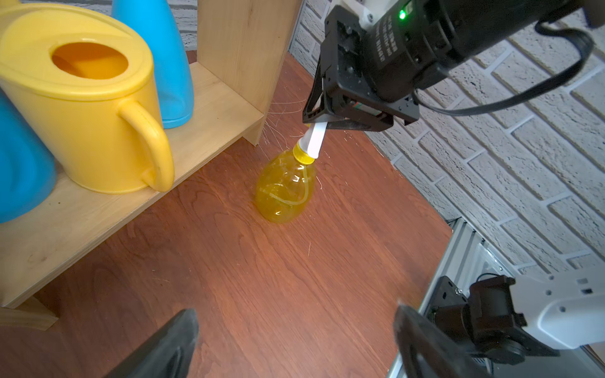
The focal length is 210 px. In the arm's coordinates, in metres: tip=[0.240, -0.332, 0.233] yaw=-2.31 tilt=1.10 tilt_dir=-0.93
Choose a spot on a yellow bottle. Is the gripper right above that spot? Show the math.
Yellow bottle: at (286, 180)
Where the gripper would land: (236, 337)
Gap right in the picture ~ 0.031 m
Gap up in the picture ~ 0.174 m
Picture right, in the arm's axes = (cos(yaw), sin(yaw)) = (cos(-2.31), sin(-2.31)) = (-0.674, -0.739)
Picture up, in the arm's axes = (-sin(yaw), cos(yaw)) = (0.739, -0.674)
Move = gap right * picture right + gap up * picture up = 0.031 * (-0.674, -0.739) + 0.174 * (0.739, -0.674) = (0.108, -0.140) m
Goal = tip + move = (0.240, -0.332) + (0.108, -0.140) = (0.348, -0.472) m
Distance to move = sqrt(0.108**2 + (-0.140)**2) = 0.177 m
Lined up (within 0.02 m)? 0.177 >= 0.02, so no
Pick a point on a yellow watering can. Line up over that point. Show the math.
Yellow watering can: at (76, 62)
Where the gripper would land: (236, 337)
Gap right in the picture ~ -0.164 m
Gap up in the picture ~ 0.153 m
Picture right, in the arm's axes = (cos(yaw), sin(yaw)) = (cos(-2.31), sin(-2.31)) = (-0.674, -0.739)
Picture up, in the arm's axes = (-sin(yaw), cos(yaw)) = (0.739, -0.674)
Move = gap right * picture right + gap up * picture up = -0.164 * (-0.674, -0.739) + 0.153 * (0.739, -0.674) = (0.224, 0.018) m
Goal = tip + move = (0.240, -0.332) + (0.224, 0.018) = (0.464, -0.314) m
Distance to move = sqrt(0.224**2 + 0.018**2) = 0.225 m
Lined up before moving (within 0.02 m)? 0.225 >= 0.02, so no
